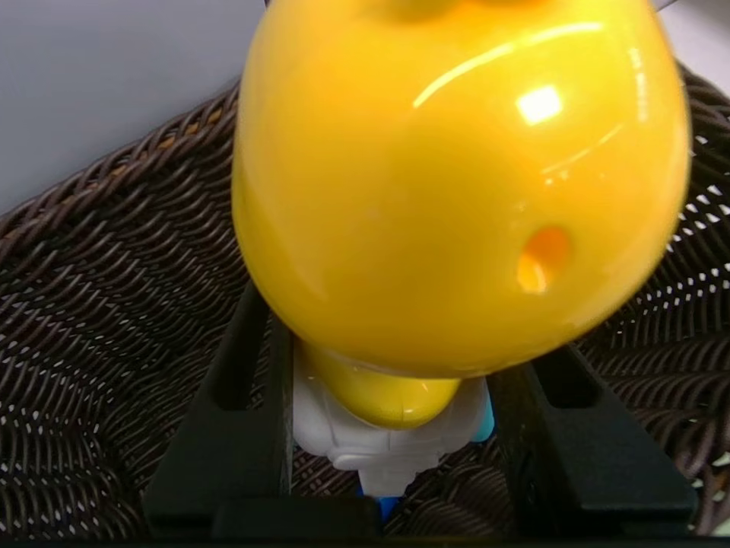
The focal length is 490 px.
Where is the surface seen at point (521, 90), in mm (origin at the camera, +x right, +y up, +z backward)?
(19, 23, -62)

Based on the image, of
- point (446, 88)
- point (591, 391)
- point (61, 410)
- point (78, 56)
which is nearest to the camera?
point (446, 88)

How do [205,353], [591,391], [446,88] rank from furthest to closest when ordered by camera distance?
[205,353], [591,391], [446,88]

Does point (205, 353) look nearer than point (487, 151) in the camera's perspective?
No

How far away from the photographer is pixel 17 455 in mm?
183

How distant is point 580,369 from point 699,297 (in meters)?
0.132

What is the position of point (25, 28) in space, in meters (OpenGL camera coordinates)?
(-0.097, 0.070, -0.135)

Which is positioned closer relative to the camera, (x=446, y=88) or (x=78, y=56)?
(x=446, y=88)

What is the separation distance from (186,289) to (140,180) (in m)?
0.067

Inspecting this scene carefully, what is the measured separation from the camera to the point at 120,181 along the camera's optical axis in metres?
0.165

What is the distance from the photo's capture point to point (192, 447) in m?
0.080

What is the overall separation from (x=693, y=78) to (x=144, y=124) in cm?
20.2

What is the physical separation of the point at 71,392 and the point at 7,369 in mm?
37

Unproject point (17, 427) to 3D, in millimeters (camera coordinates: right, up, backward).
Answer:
(-140, -62, -189)

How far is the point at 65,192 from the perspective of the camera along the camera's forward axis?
0.165m

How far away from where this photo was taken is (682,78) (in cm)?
18.2

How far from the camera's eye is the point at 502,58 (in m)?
0.062

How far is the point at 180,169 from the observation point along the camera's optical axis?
17.5 cm

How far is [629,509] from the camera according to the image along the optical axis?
0.241 feet

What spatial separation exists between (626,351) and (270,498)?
7.59 inches

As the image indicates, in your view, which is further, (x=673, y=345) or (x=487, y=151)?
(x=673, y=345)

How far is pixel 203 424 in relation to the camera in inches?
3.32

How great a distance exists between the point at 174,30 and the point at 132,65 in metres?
0.018
